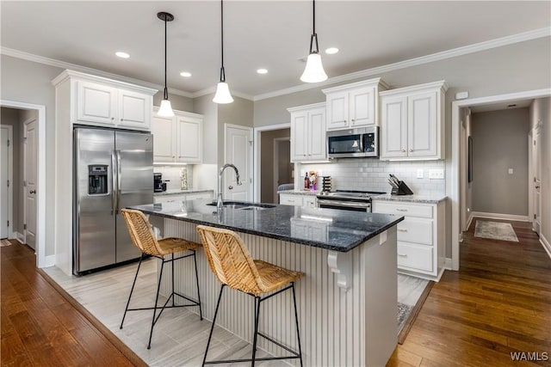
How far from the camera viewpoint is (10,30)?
3080 mm

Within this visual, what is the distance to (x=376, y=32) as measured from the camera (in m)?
3.16

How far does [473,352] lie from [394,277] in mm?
758

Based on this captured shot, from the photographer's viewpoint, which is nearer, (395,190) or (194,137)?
(395,190)

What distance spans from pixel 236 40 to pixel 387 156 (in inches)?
92.7

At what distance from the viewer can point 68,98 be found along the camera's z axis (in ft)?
11.7

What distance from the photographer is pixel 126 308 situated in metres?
2.55

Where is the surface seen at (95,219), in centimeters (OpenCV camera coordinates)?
(-224, 45, 369)

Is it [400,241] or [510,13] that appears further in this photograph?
[400,241]

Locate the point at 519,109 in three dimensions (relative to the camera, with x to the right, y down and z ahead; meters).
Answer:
(5.75, -1.74, 6.96)

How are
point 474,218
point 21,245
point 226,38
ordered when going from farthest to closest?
point 474,218
point 21,245
point 226,38

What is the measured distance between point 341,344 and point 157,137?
4.15 meters

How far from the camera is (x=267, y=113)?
5625 millimetres

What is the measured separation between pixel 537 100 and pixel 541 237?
2460 mm

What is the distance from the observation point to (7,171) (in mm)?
5258

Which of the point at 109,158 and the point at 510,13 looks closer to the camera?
the point at 510,13

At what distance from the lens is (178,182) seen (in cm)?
543

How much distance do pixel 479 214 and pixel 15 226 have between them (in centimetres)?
1025

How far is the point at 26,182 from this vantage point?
5039 mm

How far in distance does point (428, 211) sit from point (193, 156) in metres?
3.84

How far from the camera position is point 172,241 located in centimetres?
257

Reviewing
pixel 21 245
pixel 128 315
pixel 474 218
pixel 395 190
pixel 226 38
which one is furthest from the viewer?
pixel 474 218

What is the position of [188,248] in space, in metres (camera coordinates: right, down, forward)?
(-0.70, 0.53, 2.39)
